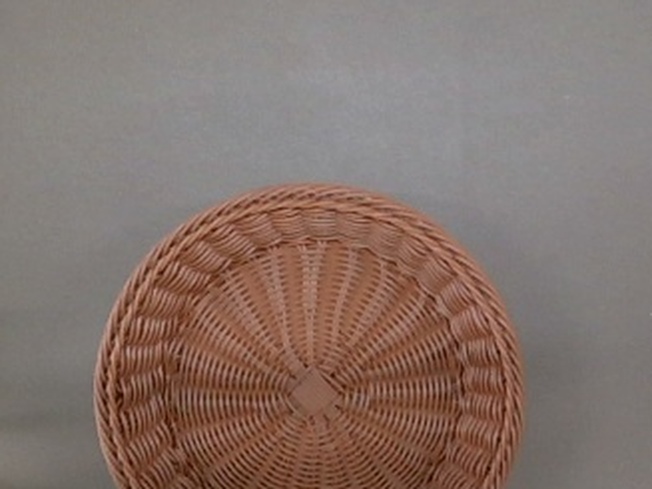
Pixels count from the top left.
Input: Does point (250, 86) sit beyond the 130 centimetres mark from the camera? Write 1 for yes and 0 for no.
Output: 0
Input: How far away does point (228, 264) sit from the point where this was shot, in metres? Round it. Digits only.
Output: 0.55
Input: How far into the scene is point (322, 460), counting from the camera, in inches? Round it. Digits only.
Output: 22
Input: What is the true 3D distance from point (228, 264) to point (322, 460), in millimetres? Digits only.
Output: 160
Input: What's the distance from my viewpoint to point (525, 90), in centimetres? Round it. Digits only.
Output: 56
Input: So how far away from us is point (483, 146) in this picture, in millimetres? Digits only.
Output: 565
